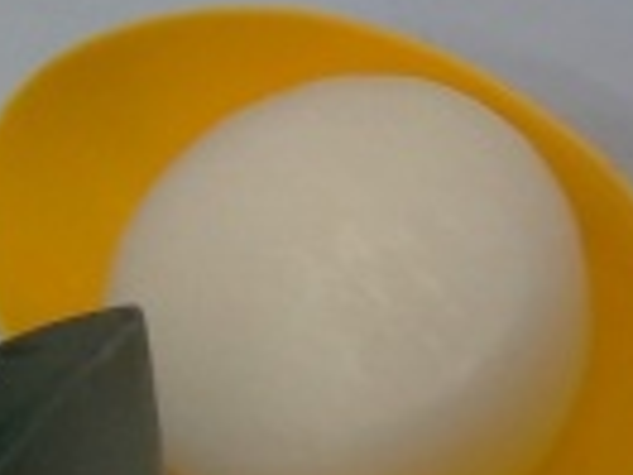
**Question:** Can you tell me whether the ball located at (357,295) or the bowl located at (35,151) is closer to the camera?
**Answer:** the ball

**Question:** Q: distance between the bowl located at (35,151) and point (16,362)?
**Answer:** 10.4 centimetres

**Question:** How far away does point (496,391) sit from the point where this was shot?
**Answer:** 13.5 centimetres

**Question:** Of the two, point (582,405) and point (59,458), which is closest to the camera?
**Answer:** point (59,458)

**Question:** How far is the ball located at (357,295) to point (59,458)?
**Answer:** 6.1 centimetres

**Question:** What distance is point (165,93) from the camera at?
**Answer:** 19.0 centimetres

**Question:** Give the 3D distance separating point (165,93) and point (496,391).
**Answer:** 8.5 centimetres

**Question:** Would you say point (194,199) is behind point (16,362), depth-wise, from the camera's view? (Y/N)
**Answer:** Y

